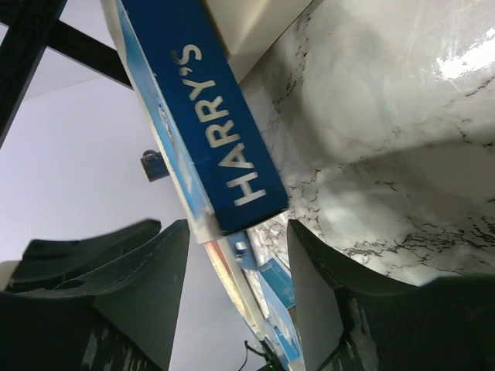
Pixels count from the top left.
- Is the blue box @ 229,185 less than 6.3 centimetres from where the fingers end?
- Yes.
